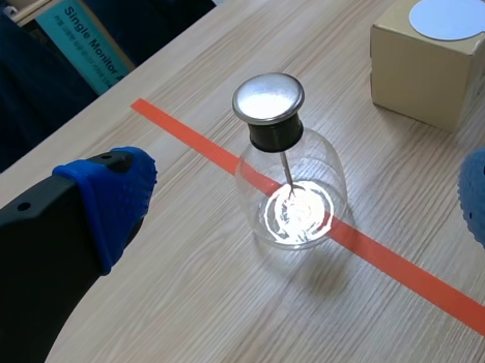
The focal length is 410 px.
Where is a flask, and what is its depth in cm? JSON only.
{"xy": [289, 173], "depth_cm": 31.2}
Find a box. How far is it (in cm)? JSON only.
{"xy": [428, 80], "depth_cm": 38.2}
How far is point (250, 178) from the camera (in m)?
0.325
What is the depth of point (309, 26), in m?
0.578
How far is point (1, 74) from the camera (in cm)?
55.7
